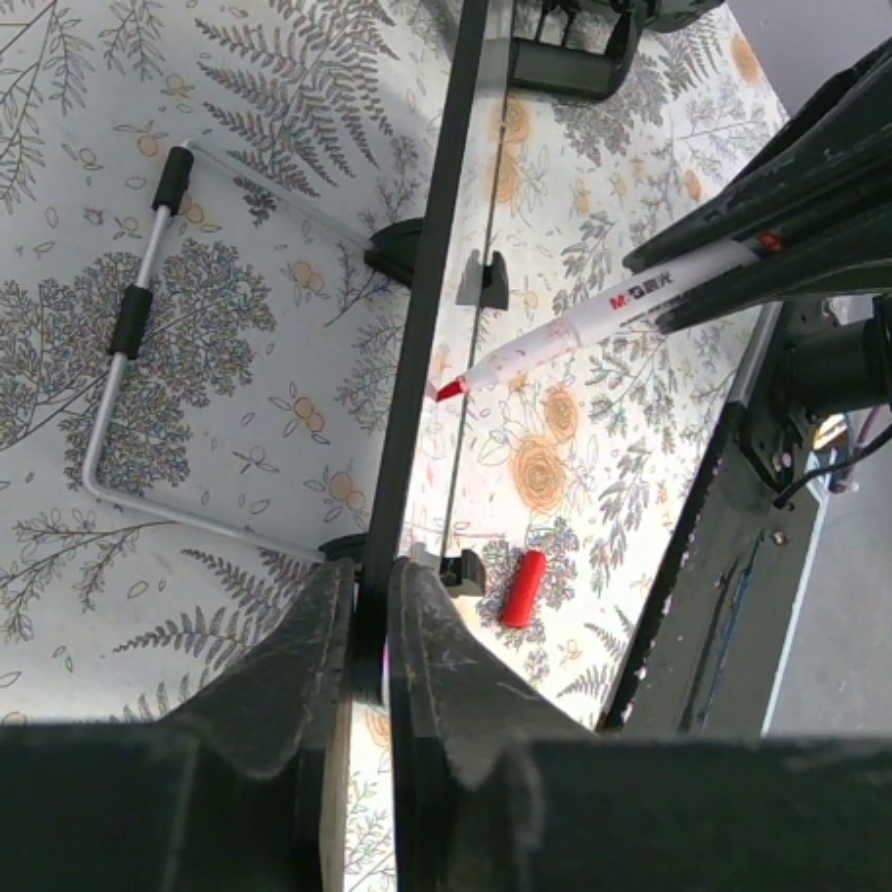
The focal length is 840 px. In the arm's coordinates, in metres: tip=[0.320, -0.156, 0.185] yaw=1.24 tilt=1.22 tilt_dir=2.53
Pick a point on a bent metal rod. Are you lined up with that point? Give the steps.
Bent metal rod: at (128, 333)
Going straight down, the gripper lands at: (74, 635)
Error right in the picture ≈ 0.006 m
Error up in the picture ≈ 0.109 m
Picture right, in the arm's axes = (cos(yaw), sin(yaw)) = (cos(1.24), sin(1.24)) = (0.325, 0.946)
Picture up, in the arm's axes = (-sin(yaw), cos(yaw)) = (-0.946, 0.325)
Move = error right × picture right + error up × picture up = 0.006 × (0.325, 0.946) + 0.109 × (-0.946, 0.325) = (-0.101, 0.041) m
Goal = tip + move = (0.320, -0.156) + (-0.101, 0.041) = (0.219, -0.115) m
Distance to move = √((-0.101)² + 0.041²) = 0.109 m
Lined up (within 0.02 m)? 0.109 ≥ 0.02, so no
